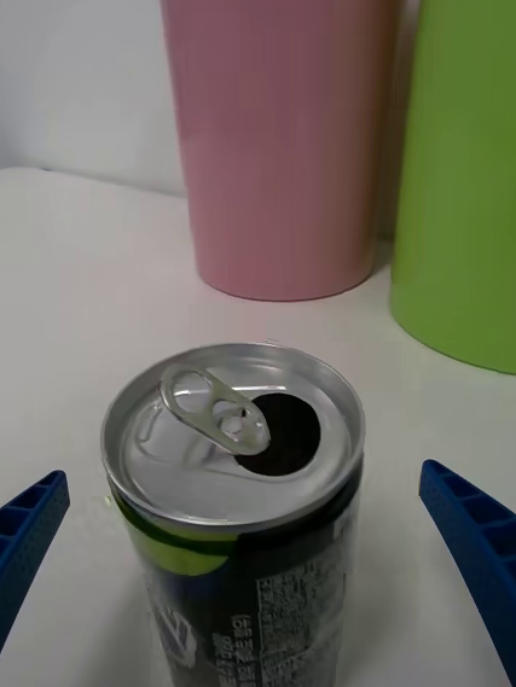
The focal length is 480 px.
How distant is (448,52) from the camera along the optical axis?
0.216 metres

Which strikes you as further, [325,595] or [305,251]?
[305,251]

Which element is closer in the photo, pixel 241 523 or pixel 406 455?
pixel 241 523

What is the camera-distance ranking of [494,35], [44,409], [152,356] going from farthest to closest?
[152,356]
[44,409]
[494,35]

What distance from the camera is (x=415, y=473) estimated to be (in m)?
0.209

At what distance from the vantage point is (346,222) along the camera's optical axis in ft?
1.047

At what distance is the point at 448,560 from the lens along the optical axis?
17.5 cm

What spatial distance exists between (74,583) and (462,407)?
0.637 ft

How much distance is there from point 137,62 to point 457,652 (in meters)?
0.567

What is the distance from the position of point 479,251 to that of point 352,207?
98 millimetres

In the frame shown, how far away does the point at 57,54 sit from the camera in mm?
564

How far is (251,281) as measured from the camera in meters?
0.336

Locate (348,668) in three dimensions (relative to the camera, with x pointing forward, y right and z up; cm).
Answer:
(14.6, 2.8, -10.1)

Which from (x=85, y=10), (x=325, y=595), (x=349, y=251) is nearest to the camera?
(x=325, y=595)

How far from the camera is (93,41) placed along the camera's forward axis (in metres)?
0.522

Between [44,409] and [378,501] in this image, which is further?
[44,409]

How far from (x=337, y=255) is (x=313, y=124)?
0.089 m

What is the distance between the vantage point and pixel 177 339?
0.304 metres

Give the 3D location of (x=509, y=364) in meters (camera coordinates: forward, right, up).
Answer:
(0.261, 0.136, -0.011)

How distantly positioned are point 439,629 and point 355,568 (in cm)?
3.2

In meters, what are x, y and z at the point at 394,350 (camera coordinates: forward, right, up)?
(0.288, 0.082, -0.004)

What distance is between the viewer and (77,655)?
0.150m

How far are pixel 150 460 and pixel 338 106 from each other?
9.87 inches
